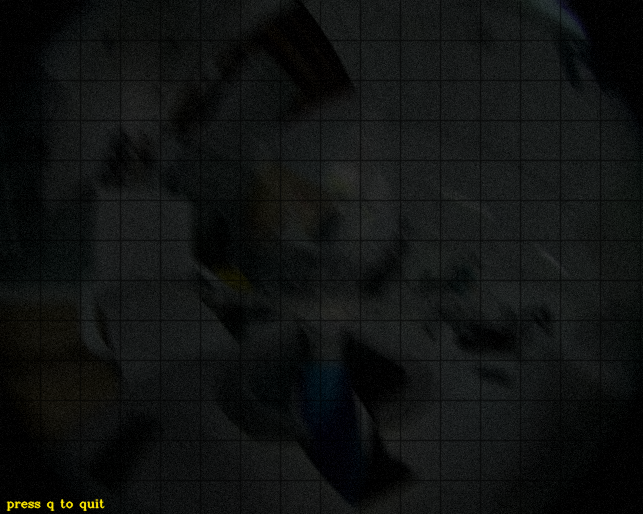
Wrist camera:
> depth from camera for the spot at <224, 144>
2.5 ft
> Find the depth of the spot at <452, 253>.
14.8 ft
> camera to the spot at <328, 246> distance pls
4.3 ft
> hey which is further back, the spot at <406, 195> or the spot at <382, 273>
the spot at <406, 195>
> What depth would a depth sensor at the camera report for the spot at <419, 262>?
16.6 ft
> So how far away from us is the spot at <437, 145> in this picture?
5.8 ft
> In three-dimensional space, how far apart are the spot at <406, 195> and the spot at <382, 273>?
10.7 ft
